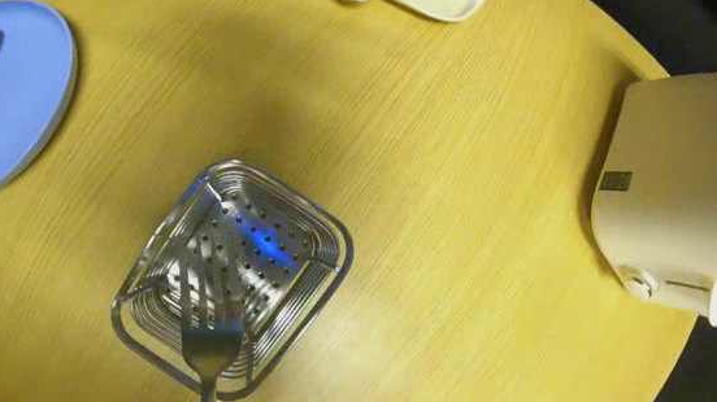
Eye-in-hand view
The range from the camera to the blue plate at x=8, y=112 is 23.7 cm.
The estimated depth of the round wooden table at x=411, y=219 from the camera is 28.8 cm.
The range from the camera to the surface at x=192, y=118 is 26.9 cm.
The fork at x=209, y=376 is at a depth of 14.2 cm.
In this image, the depth of the surface at x=465, y=126 is roughly 30.8 cm.
